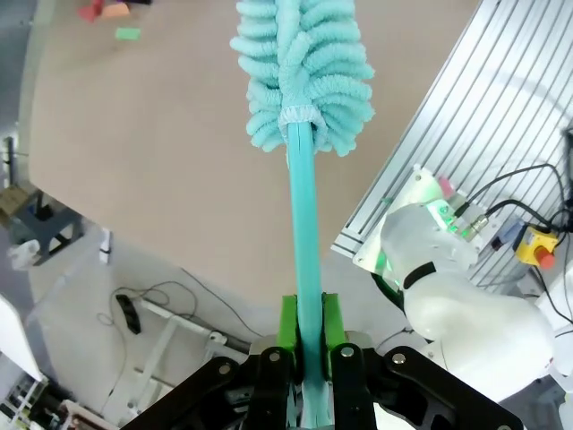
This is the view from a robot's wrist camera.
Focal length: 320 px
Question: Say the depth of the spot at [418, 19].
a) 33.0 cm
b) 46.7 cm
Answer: a)

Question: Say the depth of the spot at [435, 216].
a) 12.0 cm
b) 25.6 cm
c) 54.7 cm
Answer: c)

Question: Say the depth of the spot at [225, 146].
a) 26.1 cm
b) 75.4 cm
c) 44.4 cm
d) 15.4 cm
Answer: c)

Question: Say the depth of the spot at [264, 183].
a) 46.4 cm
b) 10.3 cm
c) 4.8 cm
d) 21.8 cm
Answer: a)

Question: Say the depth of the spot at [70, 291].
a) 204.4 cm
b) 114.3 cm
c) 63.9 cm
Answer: a)

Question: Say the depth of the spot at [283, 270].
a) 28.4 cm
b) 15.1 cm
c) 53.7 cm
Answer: c)

